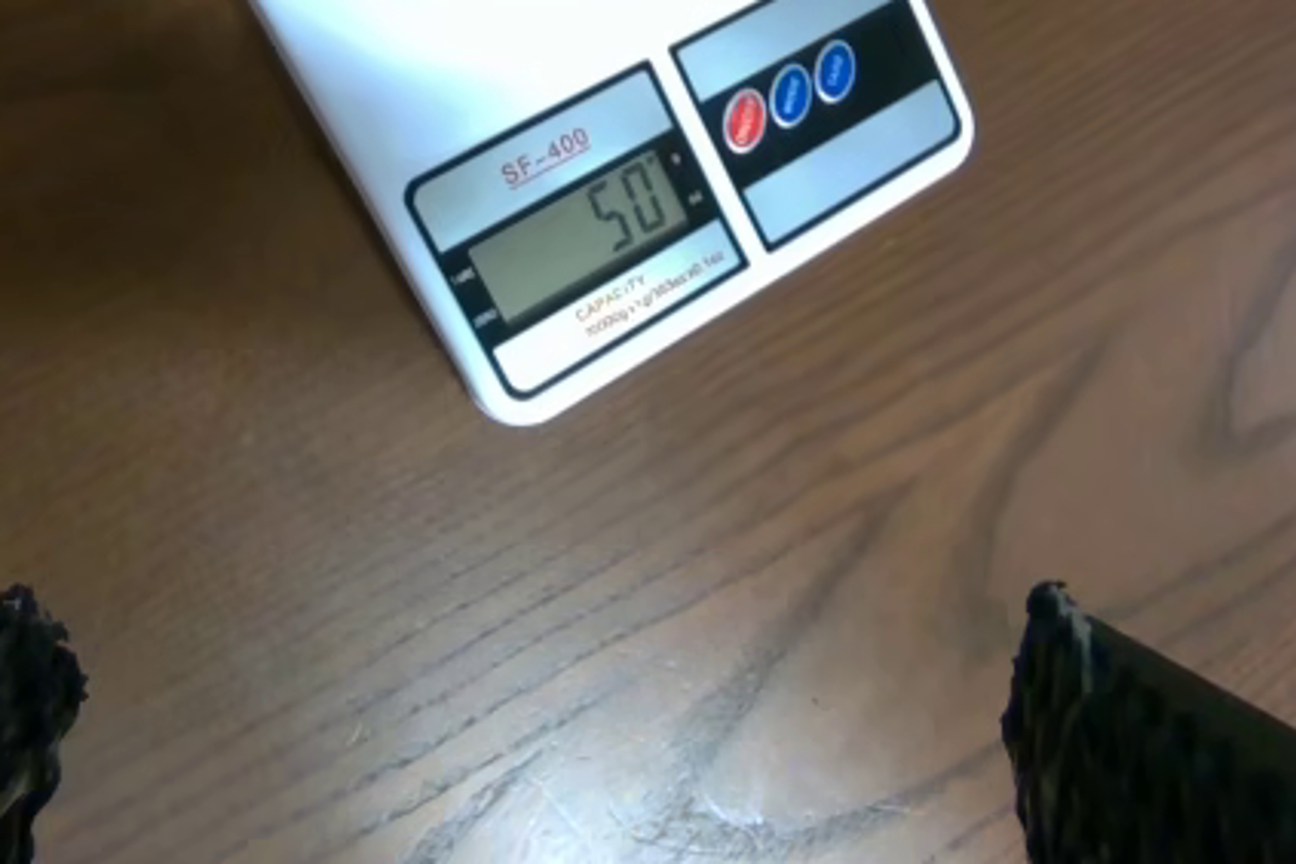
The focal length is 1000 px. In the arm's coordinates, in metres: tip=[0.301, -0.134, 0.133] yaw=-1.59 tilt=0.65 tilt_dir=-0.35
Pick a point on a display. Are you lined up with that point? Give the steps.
Display: at (620, 216)
Going straight down, the gripper lands at: (402, 547)
Error right in the picture ≈ 0.047 m
Error up in the picture ≈ 0.077 m
Picture right, in the arm's axes = (cos(yaw), sin(yaw)) = (cos(-1.59), sin(-1.59)) = (-0.019, -1.000)
Picture up, in the arm's axes = (-sin(yaw), cos(yaw)) = (1.000, -0.019)
Move = error right × picture right + error up × picture up = 0.047 × (-0.019, -1.000) + 0.077 × (1.000, -0.019) = (0.076, -0.048) m
Goal = tip + move = (0.301, -0.134) + (0.076, -0.048) = (0.377, -0.182) m
Distance to move = √(0.076² + (-0.048)²) = 0.090 m
Lined up (within 0.02 m)? 0.090 ≥ 0.02, so no
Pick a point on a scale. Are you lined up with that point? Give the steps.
Scale: at (626, 124)
Going straight down, the gripper lands at: (402, 547)
Error right in the picture ≈ 0.047 m
Error up in the picture ≈ 0.098 m
Picture right, in the arm's axes = (cos(yaw), sin(yaw)) = (cos(-1.59), sin(-1.59)) = (-0.019, -1.000)
Picture up, in the arm's axes = (-sin(yaw), cos(yaw)) = (1.000, -0.019)
Move = error right × picture right + error up × picture up = 0.047 × (-0.019, -1.000) + 0.098 × (1.000, -0.019) = (0.097, -0.049) m
Goal = tip + move = (0.301, -0.134) + (0.097, -0.049) = (0.398, -0.183) m
Distance to move = √(0.097² + (-0.049)²) = 0.109 m
Lined up (within 0.02 m)? 0.109 ≥ 0.02, so no
